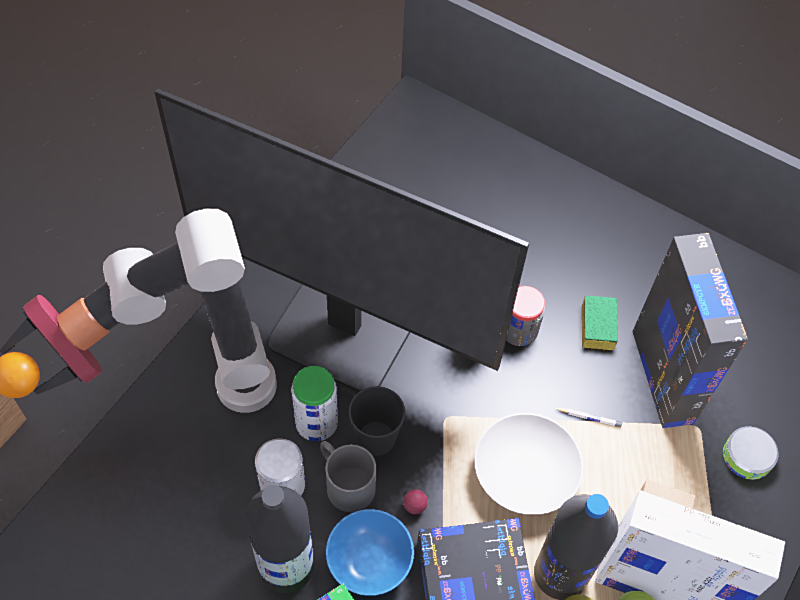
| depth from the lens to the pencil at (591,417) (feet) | 6.1 |
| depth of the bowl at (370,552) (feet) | 5.7 |
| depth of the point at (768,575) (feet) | 4.8 |
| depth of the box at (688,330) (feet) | 5.5 |
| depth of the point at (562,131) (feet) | 6.9 |
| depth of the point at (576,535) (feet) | 4.9 |
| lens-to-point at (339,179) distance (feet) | 5.0 |
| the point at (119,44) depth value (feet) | 10.6 |
